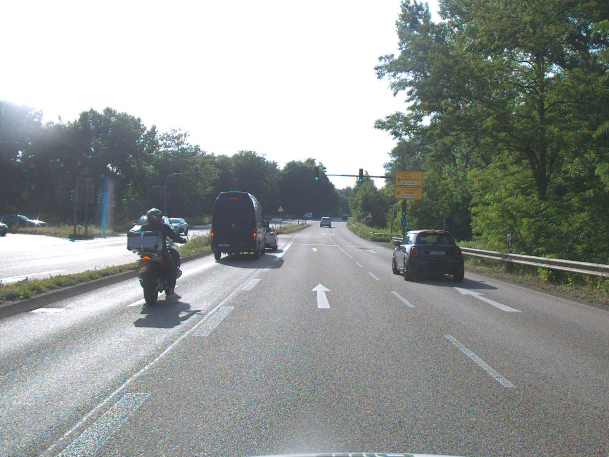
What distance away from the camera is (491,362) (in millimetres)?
7110

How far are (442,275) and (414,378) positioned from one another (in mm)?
10821

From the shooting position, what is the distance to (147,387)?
583cm

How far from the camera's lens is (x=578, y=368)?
6.83m

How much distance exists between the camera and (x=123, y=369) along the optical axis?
21.8 feet

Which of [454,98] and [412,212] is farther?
[412,212]

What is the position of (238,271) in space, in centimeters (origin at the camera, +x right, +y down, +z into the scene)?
(-218, 136, 2053)

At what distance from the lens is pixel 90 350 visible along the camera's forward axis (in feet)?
25.1

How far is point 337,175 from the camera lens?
51.8 metres

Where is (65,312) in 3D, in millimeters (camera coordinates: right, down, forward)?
(-4264, 1423, 11193)

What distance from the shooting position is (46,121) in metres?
76.3

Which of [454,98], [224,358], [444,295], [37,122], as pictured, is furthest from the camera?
[37,122]

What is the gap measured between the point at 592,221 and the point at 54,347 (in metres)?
21.7

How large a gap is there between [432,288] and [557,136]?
552 inches

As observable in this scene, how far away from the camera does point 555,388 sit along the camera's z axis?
19.1 feet

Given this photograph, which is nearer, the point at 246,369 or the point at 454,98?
the point at 246,369

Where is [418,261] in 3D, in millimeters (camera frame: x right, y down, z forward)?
(3149, 869, 16886)

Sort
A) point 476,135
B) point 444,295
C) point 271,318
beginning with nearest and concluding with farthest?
1. point 271,318
2. point 444,295
3. point 476,135

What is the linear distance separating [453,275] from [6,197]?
223 ft

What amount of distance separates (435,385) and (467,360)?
4.08 feet

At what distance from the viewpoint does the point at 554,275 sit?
17.3m

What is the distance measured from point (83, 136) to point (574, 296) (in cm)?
7191

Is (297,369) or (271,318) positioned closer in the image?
(297,369)
